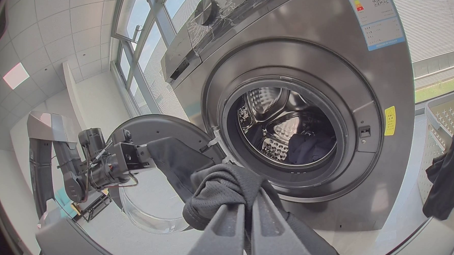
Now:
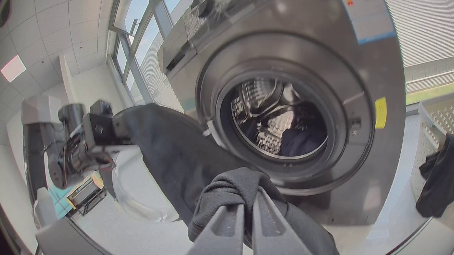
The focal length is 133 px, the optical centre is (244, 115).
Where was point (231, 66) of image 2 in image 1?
[237, 75]
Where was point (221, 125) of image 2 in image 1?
[228, 134]
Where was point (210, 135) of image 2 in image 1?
[216, 144]
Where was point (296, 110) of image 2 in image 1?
[301, 115]
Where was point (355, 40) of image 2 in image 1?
[365, 47]
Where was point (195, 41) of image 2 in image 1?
[200, 49]
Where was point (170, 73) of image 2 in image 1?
[175, 82]
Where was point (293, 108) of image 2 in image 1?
[299, 113]
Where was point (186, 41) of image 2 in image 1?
[190, 50]
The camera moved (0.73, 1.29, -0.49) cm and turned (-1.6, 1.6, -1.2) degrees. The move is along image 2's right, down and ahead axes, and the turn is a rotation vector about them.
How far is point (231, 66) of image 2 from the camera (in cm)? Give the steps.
In image 1: (237, 75)
Lens distortion: small
Without the rotation = (237, 75) rotated by (1.6, -1.6, 1.2) degrees = (234, 71)
Parallax in y = 71 - 66 = 5 px, too small to triangulate
Depth by eye ≈ 28.4 cm
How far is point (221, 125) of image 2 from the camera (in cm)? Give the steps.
In image 1: (228, 134)
Lens distortion: small
Without the rotation = (228, 134) rotated by (1.6, -1.6, 1.2) degrees = (224, 130)
Parallax in y = 130 - 125 = 5 px, too small to triangulate
Depth by eye ≈ 39.1 cm
